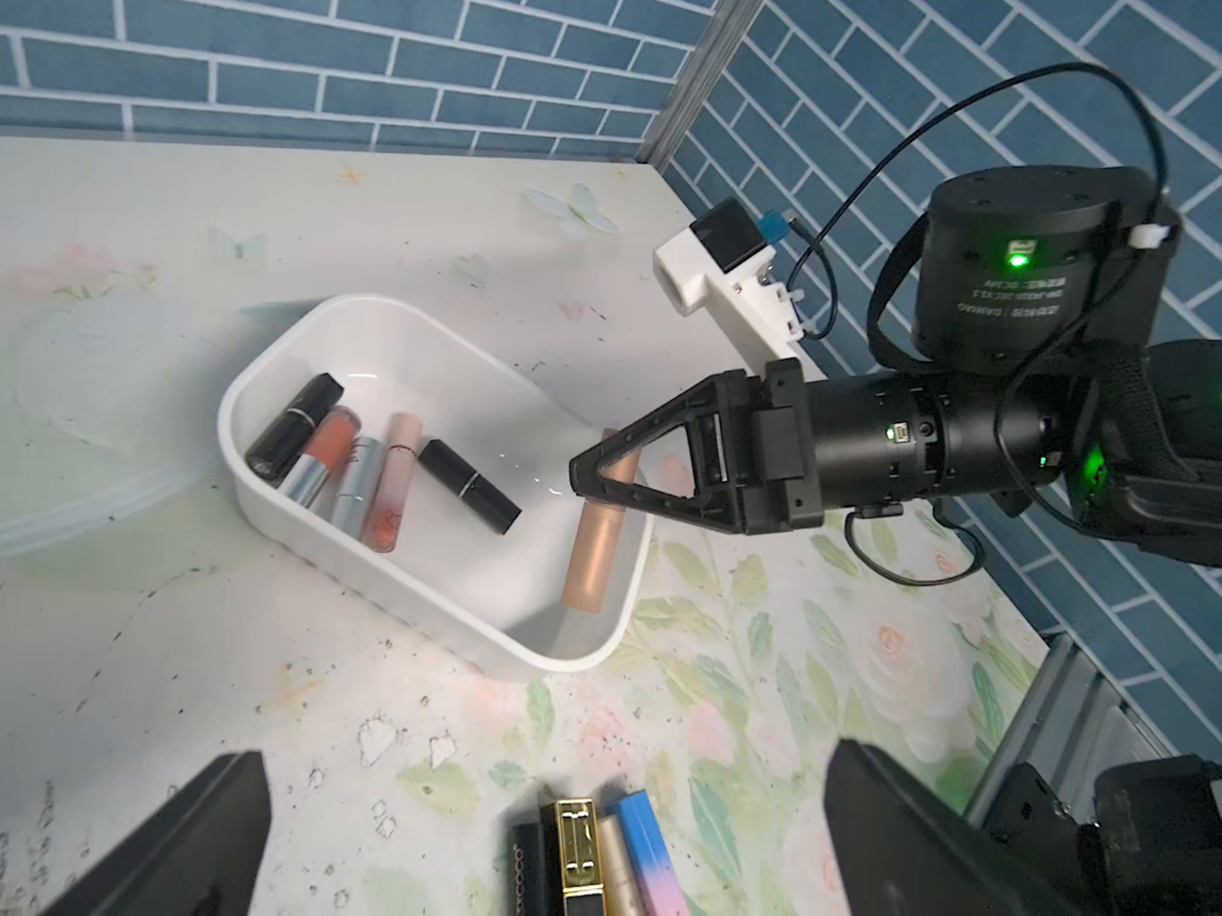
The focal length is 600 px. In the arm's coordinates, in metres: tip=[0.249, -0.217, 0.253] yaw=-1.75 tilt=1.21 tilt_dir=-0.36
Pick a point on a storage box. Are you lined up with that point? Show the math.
Storage box: at (413, 589)
Where the gripper would land if lowered vertically: (309, 887)
Offset right in the image: about 0.015 m
Offset up in the image: about 0.108 m
Image right, in the arm's axes = (cos(yaw), sin(yaw)) = (cos(-1.75), sin(-1.75)) = (-0.178, -0.984)
Image up, in the arm's axes = (-sin(yaw), cos(yaw)) = (0.984, -0.178)
Move = offset right * image right + offset up * image up = 0.015 * (-0.178, -0.984) + 0.108 * (0.984, -0.178) = (0.104, -0.034) m
Goal = tip + move = (0.249, -0.217) + (0.104, -0.034) = (0.353, -0.251) m
Distance to move = sqrt(0.104^2 + (-0.034)^2) = 0.109 m
Lined up (within 0.02 m)? 0.109 >= 0.02, so no
